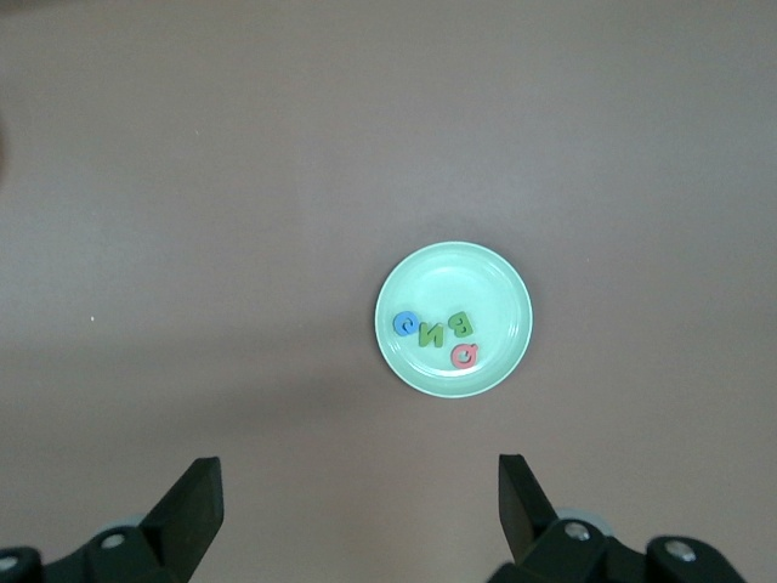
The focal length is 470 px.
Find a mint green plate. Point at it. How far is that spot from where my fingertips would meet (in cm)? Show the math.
Where the fingertips would meet: pixel (360, 464), depth ≈ 16.4 cm
Mint green plate: pixel (452, 278), depth ≈ 60.8 cm
Forward = object depth - fingertip depth = 60.8 - 16.4 = 44.4 cm
Right of the fingertips ≈ 8.9 cm
Down from the fingertips ≈ -7.9 cm
Straight-line distance = √(forward² + right² + down²) = √(44.4² + 8.9² + (-7.9)²) = 46.0 cm
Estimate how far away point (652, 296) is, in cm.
61.2
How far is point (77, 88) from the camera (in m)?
0.591
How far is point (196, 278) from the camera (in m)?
0.612
